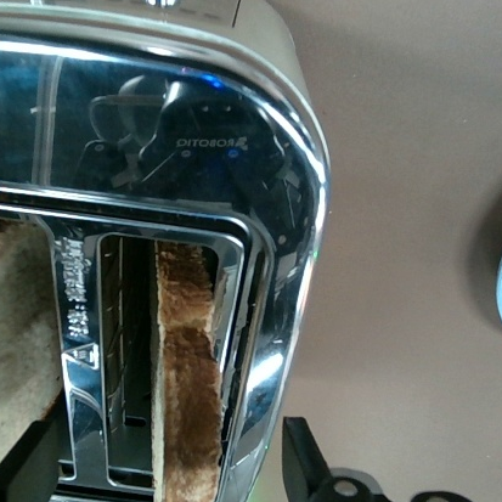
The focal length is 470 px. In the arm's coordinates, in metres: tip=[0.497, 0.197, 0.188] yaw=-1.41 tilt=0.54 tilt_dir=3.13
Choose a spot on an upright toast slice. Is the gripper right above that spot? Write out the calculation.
Upright toast slice: at (186, 385)
Spot straight below the gripper: (171, 434)
Error right in the image ≈ 0.009 m
Error up in the image ≈ 0.041 m
Image right, in the arm's axes = (cos(yaw), sin(yaw)) = (cos(-1.41), sin(-1.41)) = (0.160, -0.987)
Image up, in the arm's axes = (-sin(yaw), cos(yaw)) = (0.987, 0.160)
Move = error right × image right + error up × image up = 0.009 × (0.160, -0.987) + 0.041 × (0.987, 0.160) = (0.042, -0.002) m
Target = tip + move = (0.497, 0.197) + (0.042, -0.002) = (0.539, 0.195) m
Distance to move = √(0.042² + (-0.002)²) = 0.042 m
Lined up (within 0.02 m)? 0.042 ≥ 0.02, so no
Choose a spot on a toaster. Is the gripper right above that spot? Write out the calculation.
Toaster: at (88, 117)
Spot straight below the gripper: (171, 434)
Error right in the image ≈ -0.017 m
Error up in the image ≈ 0.106 m
Image right, in the arm's axes = (cos(yaw), sin(yaw)) = (cos(-1.41), sin(-1.41)) = (0.160, -0.987)
Image up, in the arm's axes = (-sin(yaw), cos(yaw)) = (0.987, 0.160)
Move = error right × image right + error up × image up = -0.017 × (0.160, -0.987) + 0.106 × (0.987, 0.160) = (0.102, 0.034) m
Target = tip + move = (0.497, 0.197) + (0.102, 0.034) = (0.599, 0.231) m
Distance to move = √(0.102² + 0.034²) = 0.108 m
Lined up (within 0.02 m)? 0.108 ≥ 0.02, so no
